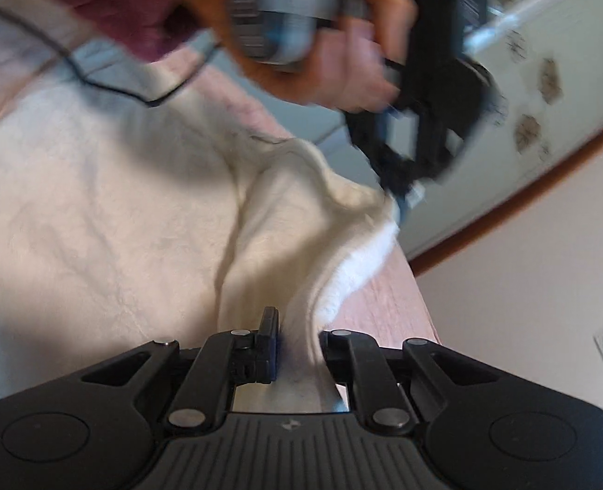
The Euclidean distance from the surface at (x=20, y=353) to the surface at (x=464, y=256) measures one hundred sixty-four centimetres.
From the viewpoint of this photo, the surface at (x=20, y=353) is nine centimetres away.
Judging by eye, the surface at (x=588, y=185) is one hundred twenty-one centimetres from the camera.
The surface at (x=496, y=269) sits one hundred thirty-six centimetres from the camera.
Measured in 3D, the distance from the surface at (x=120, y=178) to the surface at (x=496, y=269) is one hundred fifty-three centimetres.
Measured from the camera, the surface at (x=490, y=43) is eighty-one centimetres away.
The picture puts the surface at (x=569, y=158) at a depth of one hundred twenty-seven centimetres.
